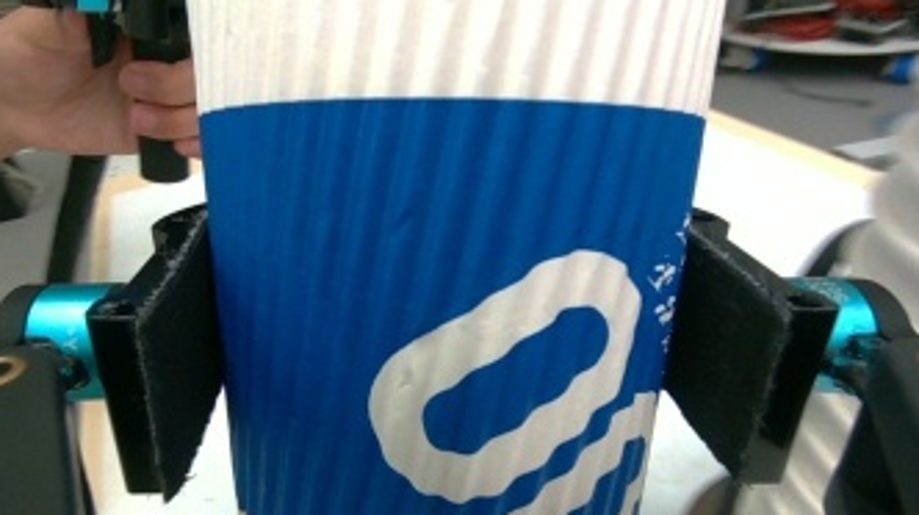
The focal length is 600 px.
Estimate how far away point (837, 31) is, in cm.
239.6
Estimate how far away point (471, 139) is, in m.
0.061
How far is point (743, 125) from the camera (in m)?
0.523
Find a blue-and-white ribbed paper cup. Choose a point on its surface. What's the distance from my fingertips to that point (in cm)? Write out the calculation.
Where the fingertips would meet: at (432, 308), depth ~ 11.2 cm
Blue-and-white ribbed paper cup: at (449, 275), depth ~ 6.5 cm
Ahead = object depth - fingertip depth = 6.5 - 11.2 = -4.7 cm
Right of the fingertips ~ -0.2 cm
Down from the fingertips ~ -0.6 cm
Distance = sqrt(ahead**2 + right**2 + down**2) = sqrt((-4.7)**2 + (-0.2)**2 + (-0.6)**2) = 4.7 cm
